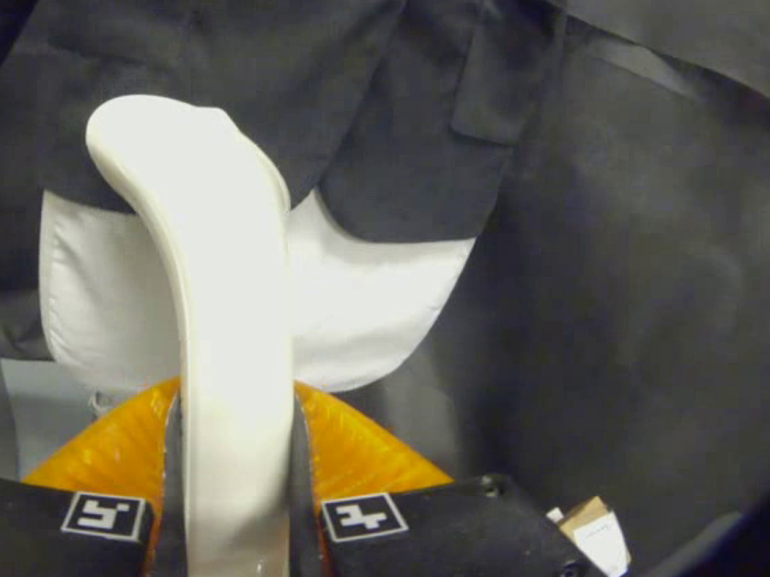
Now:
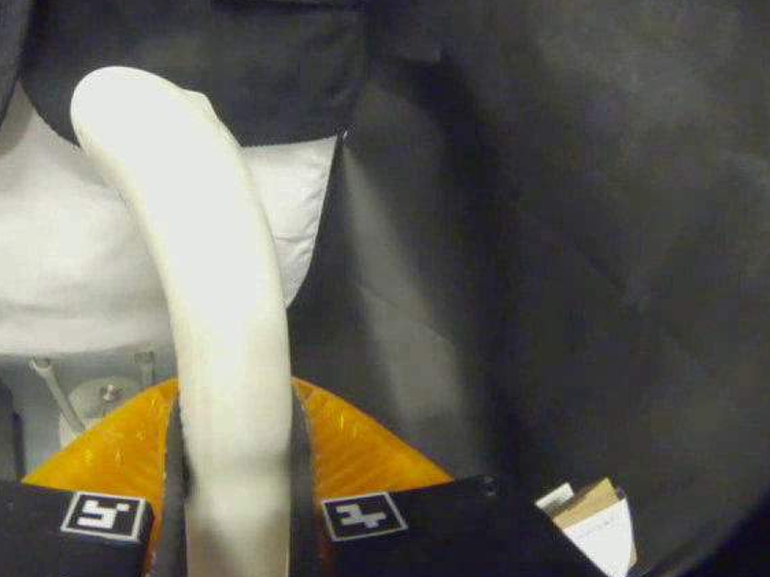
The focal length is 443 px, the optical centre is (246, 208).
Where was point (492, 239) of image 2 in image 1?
[512, 309]
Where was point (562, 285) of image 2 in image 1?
[566, 347]
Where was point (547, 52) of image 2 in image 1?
[581, 168]
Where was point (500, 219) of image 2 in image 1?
[521, 294]
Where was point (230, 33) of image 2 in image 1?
[450, 158]
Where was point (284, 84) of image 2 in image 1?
[464, 197]
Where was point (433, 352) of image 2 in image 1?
[443, 403]
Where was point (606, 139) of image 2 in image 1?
[615, 238]
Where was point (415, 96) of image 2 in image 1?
hidden
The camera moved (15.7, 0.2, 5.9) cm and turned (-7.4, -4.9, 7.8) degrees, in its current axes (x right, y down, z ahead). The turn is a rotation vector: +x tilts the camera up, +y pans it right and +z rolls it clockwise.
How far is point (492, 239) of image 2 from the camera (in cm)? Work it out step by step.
Match in image 1: (512, 309)
Lens distortion: too large to triangulate
Depth ≈ 45.9 cm
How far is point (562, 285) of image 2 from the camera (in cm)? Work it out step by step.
Match in image 1: (566, 347)
Lens distortion: too large to triangulate
Depth ≈ 36.9 cm
